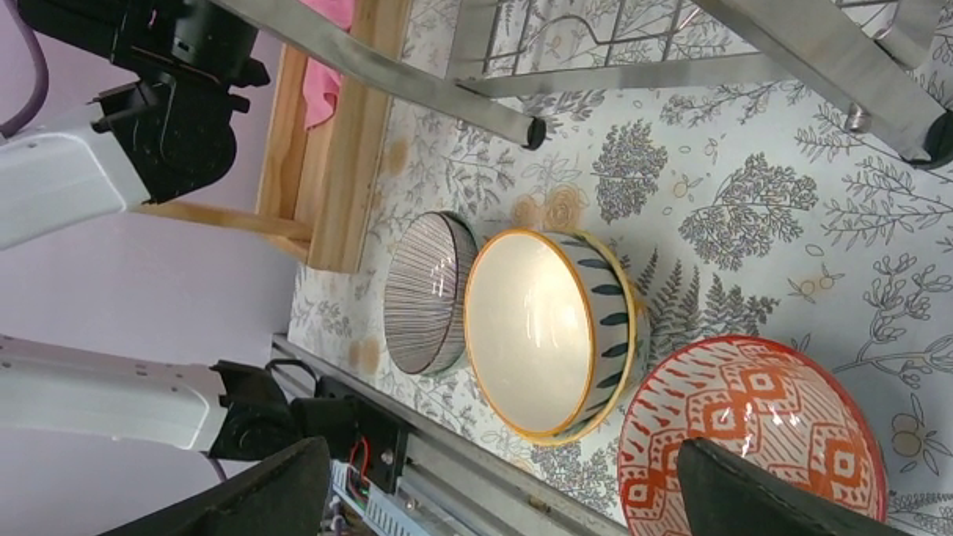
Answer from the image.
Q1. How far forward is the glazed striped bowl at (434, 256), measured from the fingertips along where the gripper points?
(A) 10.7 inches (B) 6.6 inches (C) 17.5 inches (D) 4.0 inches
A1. A

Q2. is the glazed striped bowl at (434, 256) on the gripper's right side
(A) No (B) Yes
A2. A

